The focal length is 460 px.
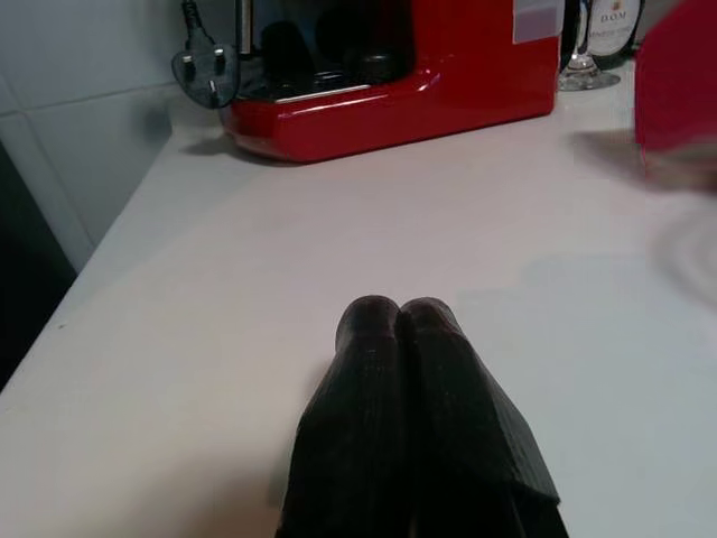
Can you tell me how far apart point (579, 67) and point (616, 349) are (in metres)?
0.369

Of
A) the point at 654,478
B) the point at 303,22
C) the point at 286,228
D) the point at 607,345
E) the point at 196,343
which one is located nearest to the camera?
the point at 654,478

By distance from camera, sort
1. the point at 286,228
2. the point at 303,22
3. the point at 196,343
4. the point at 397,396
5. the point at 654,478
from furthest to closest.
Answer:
the point at 303,22 → the point at 286,228 → the point at 196,343 → the point at 654,478 → the point at 397,396

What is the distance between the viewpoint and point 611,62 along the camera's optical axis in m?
0.433

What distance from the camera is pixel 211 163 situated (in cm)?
34.6

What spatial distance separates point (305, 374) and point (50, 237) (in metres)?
0.460

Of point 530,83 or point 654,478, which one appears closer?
point 654,478

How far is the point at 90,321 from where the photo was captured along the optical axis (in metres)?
0.181

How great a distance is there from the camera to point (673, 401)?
113 mm

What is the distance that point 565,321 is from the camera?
0.142 m

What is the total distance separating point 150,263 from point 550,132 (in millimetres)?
259

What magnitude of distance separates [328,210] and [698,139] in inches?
6.79

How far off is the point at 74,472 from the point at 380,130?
0.261 metres

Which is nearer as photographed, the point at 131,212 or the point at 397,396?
the point at 397,396

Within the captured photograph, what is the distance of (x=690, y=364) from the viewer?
0.399ft

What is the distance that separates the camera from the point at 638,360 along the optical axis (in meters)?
0.125

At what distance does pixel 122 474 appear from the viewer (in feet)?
0.383

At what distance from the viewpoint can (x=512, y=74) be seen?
31.6 centimetres

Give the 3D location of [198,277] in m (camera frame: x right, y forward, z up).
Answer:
(-0.070, 0.199, -0.002)

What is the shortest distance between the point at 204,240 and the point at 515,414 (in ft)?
0.650

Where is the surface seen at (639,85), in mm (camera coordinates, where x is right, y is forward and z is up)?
(130, 207, 86)

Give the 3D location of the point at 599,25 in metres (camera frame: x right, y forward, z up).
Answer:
(0.221, 0.410, 0.226)

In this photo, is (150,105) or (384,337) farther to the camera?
(150,105)
